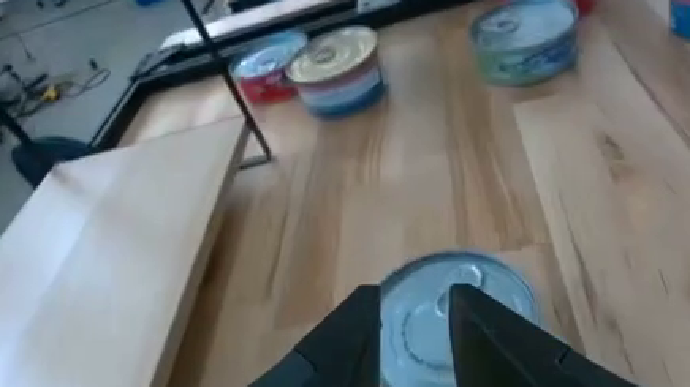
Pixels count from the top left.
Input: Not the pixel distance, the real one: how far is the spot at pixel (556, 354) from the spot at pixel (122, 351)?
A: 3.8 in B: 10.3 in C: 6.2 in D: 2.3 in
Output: B: 10.3 in
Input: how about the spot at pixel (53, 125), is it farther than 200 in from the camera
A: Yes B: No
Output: B: No
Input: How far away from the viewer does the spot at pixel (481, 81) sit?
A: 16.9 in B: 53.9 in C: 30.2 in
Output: A: 16.9 in
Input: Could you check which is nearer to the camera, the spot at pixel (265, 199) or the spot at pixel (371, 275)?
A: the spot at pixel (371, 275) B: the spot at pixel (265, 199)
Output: A: the spot at pixel (371, 275)
